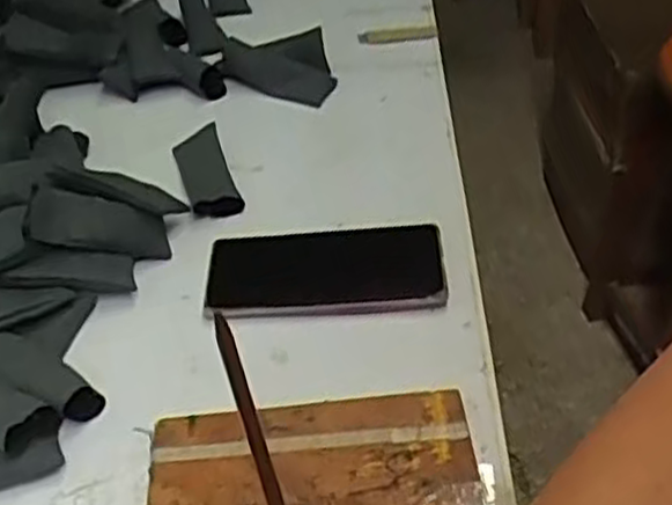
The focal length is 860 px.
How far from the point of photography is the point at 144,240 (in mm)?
615

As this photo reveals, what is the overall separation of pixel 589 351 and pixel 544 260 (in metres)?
0.306

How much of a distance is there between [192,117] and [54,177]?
0.491ft

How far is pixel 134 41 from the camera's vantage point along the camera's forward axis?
80.2 centimetres

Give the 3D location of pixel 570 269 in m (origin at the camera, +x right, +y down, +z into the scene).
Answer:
(0.492, 0.035, 1.816)

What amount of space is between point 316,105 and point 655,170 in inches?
35.97

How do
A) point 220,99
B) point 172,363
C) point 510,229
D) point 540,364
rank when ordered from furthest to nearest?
point 510,229
point 540,364
point 220,99
point 172,363

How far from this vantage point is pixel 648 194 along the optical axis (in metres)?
1.508

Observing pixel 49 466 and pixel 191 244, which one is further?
pixel 191 244

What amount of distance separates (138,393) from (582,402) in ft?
3.591

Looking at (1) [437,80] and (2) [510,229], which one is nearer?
(1) [437,80]

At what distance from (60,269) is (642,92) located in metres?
1.074

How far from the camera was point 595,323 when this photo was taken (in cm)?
155.8

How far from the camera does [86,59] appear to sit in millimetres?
766

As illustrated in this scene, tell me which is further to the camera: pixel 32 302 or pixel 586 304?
pixel 586 304

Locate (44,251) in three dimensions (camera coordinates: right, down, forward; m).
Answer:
(-0.194, 0.000, 0.572)

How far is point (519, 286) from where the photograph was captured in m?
1.739

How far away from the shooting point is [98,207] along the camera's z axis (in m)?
0.602

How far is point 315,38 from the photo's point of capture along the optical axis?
77.7 cm

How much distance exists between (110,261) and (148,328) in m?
0.060

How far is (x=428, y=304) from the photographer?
0.567 meters

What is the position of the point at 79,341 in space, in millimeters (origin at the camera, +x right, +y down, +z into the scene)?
(-164, 56, 547)

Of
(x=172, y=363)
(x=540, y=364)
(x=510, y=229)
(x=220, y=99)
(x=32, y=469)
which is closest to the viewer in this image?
(x=32, y=469)
